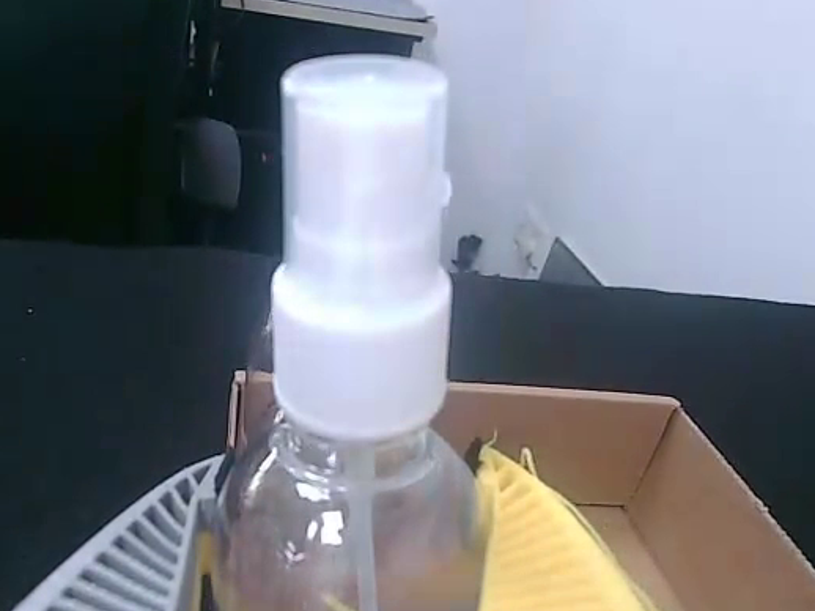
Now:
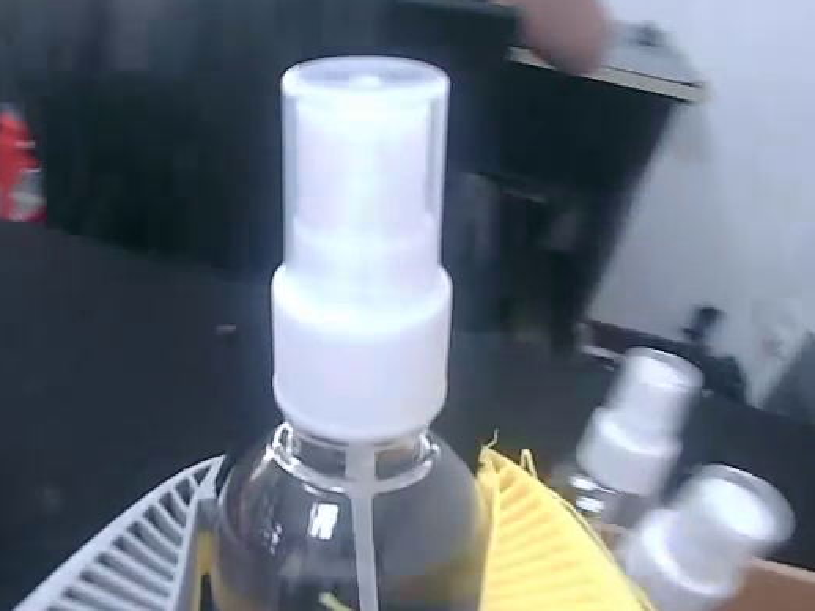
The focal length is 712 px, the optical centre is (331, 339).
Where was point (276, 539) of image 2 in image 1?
moved
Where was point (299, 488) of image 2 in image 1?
moved
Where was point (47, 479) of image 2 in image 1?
out of view
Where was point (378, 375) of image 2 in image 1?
moved
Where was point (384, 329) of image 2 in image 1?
moved
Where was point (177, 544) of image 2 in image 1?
on the gripper
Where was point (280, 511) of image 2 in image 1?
moved
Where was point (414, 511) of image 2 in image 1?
moved
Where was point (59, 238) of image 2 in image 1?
out of view
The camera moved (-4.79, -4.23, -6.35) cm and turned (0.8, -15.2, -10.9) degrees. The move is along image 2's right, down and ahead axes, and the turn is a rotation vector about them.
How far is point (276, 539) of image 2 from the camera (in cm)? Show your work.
In image 1: it moved, so can't triangulate
Depth by eye ≈ 9.7 cm
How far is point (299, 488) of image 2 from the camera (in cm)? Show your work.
In image 1: it moved, so can't triangulate
Depth by eye ≈ 9.7 cm
